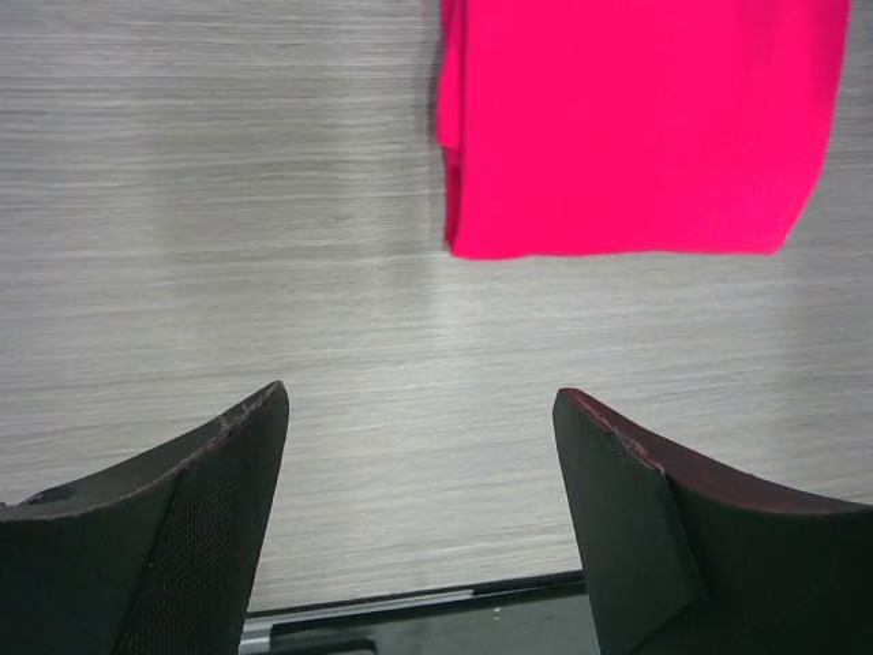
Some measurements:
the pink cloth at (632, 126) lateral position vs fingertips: Right 11 centimetres
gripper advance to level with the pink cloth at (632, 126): 19 centimetres
